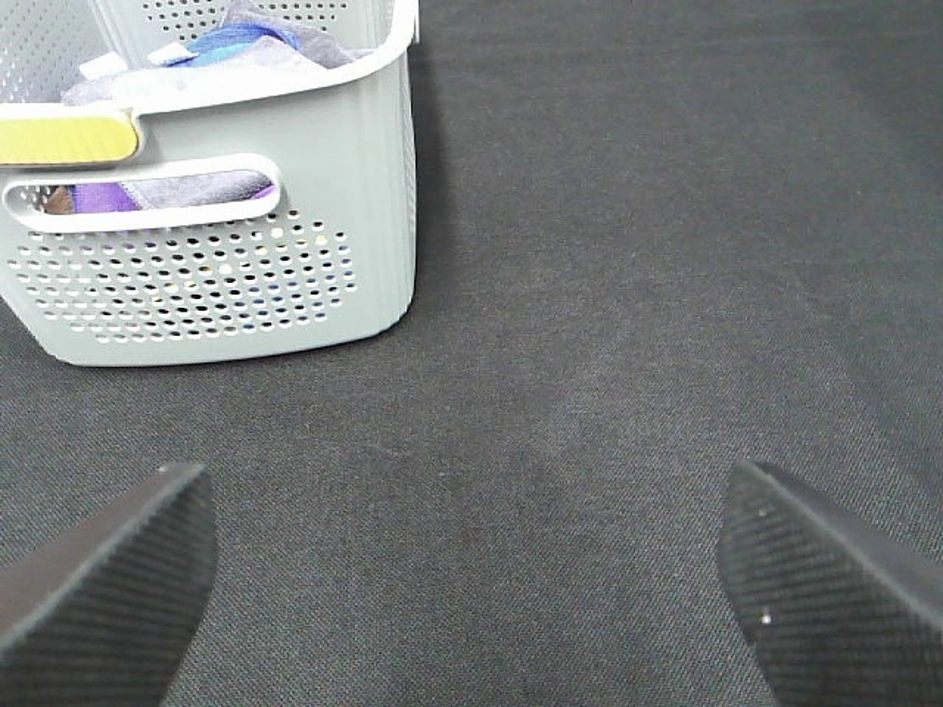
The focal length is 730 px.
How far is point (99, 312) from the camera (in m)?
0.383
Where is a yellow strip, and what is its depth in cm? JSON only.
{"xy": [77, 139], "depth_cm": 28.6}
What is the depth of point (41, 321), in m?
0.388
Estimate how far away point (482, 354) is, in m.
0.429
